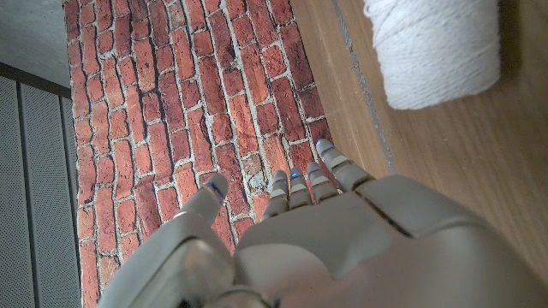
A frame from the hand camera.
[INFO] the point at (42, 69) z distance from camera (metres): 1.206
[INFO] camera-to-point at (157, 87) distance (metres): 0.631
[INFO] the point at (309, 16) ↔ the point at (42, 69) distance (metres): 1.721
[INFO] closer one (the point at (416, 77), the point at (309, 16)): point at (416, 77)
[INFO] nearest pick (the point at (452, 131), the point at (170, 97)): point at (452, 131)
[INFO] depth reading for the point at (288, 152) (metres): 0.539
